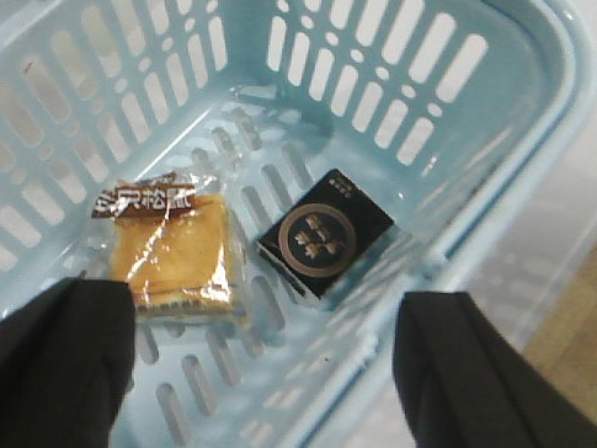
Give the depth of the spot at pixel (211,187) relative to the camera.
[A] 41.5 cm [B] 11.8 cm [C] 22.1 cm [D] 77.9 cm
[A]
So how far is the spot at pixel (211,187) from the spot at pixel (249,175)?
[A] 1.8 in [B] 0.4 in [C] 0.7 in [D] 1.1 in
[D]
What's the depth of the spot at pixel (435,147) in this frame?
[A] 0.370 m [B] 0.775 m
[A]
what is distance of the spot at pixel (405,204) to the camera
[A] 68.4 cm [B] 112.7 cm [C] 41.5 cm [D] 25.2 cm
[C]
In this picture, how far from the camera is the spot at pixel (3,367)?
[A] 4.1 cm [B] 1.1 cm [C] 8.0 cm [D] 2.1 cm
[C]
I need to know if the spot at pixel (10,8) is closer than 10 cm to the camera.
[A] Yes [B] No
[B]
